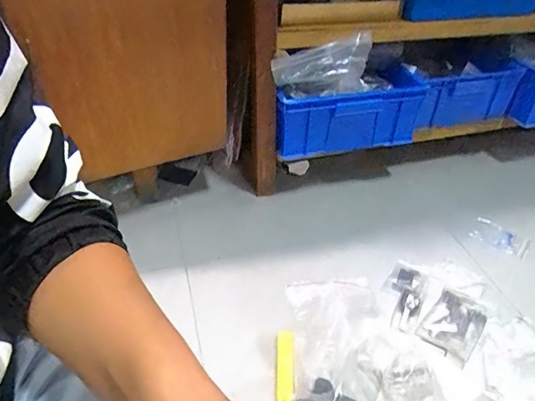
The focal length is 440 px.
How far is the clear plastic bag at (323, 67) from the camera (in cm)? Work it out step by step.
Endpoints: (272, 76), (372, 45)
Actual span ≈ 21.5 cm
Apparent span = √((372 − 272)² + (76 − 45)²) = 105 px
Distance = focal length × actual span ÷ apparent span = 440 × 21.5 ÷ 105 = 90.1 cm
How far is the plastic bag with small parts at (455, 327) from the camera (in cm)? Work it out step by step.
Endpoints: (470, 298), (436, 347)
Actual span ≈ 10.6 cm
Apparent span = √((470 − 436)² + (347 − 298)²) = 60 px
Distance = focal length × actual span ÷ apparent span = 440 × 10.6 ÷ 60 = 77.7 cm
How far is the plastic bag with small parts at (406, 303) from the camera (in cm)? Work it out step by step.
Endpoints: (411, 264), (392, 327)
Actual span ≈ 12.4 cm
Apparent span = √((411 − 392)² + (327 − 264)²) = 66 px
Distance = focal length × actual span ÷ apparent span = 440 × 12.4 ÷ 66 = 82.7 cm
